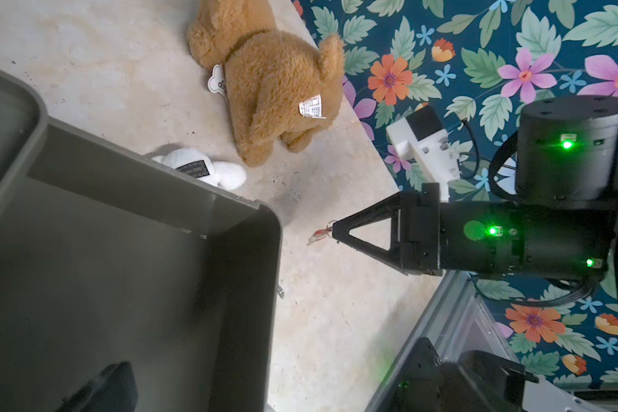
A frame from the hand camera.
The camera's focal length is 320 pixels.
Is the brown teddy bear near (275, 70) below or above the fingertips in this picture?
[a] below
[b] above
[b]
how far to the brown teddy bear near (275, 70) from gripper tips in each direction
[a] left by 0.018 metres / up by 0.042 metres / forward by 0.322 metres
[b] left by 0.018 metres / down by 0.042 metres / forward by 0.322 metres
[a]
